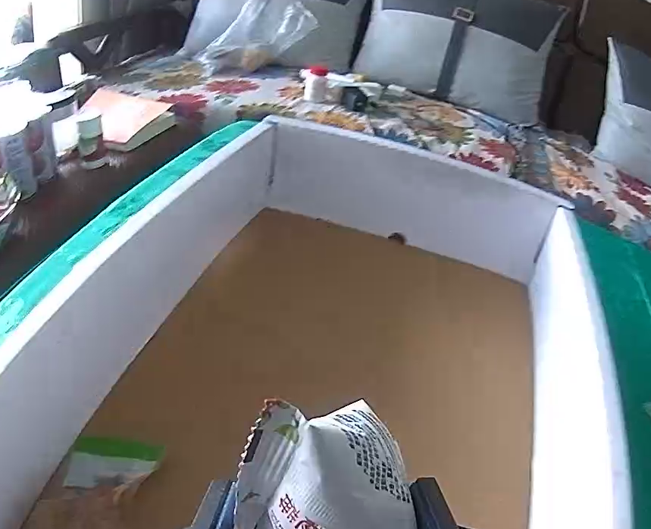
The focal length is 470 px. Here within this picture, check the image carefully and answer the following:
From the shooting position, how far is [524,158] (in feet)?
3.411

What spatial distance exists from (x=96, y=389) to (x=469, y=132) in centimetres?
106.6

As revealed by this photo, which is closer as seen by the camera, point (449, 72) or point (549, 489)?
point (549, 489)

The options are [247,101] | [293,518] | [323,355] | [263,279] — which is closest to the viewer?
[293,518]

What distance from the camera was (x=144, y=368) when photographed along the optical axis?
12.22 inches

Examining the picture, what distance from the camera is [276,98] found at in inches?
43.45

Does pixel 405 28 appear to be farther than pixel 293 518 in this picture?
Yes

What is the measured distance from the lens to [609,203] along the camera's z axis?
0.940 meters

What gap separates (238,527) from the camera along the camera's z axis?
0.095 metres

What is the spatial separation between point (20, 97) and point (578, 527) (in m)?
0.924

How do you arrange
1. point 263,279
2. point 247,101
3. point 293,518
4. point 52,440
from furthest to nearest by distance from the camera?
1. point 247,101
2. point 263,279
3. point 52,440
4. point 293,518

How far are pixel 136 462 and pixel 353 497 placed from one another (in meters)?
0.206

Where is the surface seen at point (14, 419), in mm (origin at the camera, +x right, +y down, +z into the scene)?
(-164, 72, 196)

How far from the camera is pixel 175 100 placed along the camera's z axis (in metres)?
1.060

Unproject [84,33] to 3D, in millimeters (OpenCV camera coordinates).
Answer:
(-744, -788, 1229)

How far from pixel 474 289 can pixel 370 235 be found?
4.77 inches

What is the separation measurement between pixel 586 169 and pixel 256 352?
1125mm

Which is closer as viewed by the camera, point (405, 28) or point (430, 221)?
point (430, 221)

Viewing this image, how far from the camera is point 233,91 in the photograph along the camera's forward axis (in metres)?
1.139

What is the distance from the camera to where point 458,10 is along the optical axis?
1205 mm

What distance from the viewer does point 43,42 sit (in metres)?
1.145

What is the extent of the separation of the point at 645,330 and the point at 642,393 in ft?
0.388

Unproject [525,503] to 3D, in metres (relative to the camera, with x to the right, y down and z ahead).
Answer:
(0.137, 0.153, 0.262)
